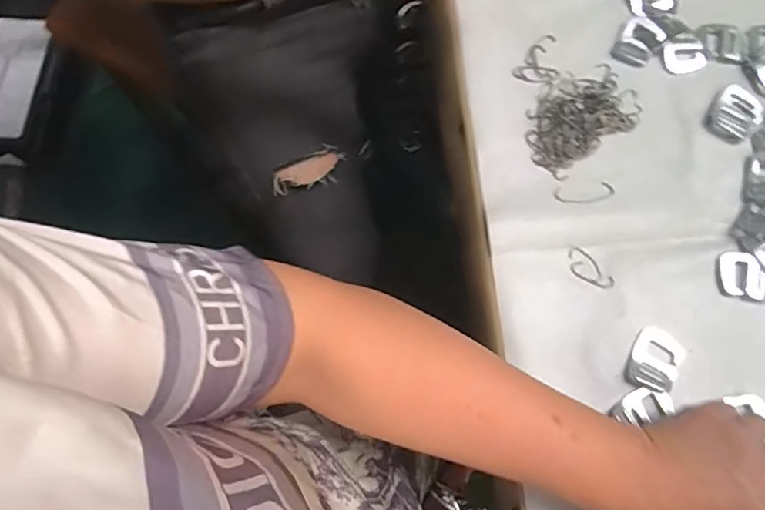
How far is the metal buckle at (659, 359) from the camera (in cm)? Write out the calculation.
Edge pixels: (661, 329), (640, 386)
Actual span ≈ 4.6 cm
Span in pixels = √((661 - 640)² + (386 - 329)²) = 61 px
Focal length ≈ 530 px
Depth = focal length · actual span / span in pixels = 530 · 4.6 / 61 = 40.0 cm
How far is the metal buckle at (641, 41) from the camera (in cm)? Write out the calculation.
Edge pixels: (650, 20), (623, 63)
Actual span ≈ 4.5 cm
Span in pixels = √((650 - 623)² + (63 - 20)²) = 51 px
Depth = focal length · actual span / span in pixels = 530 · 4.5 / 51 = 46.8 cm
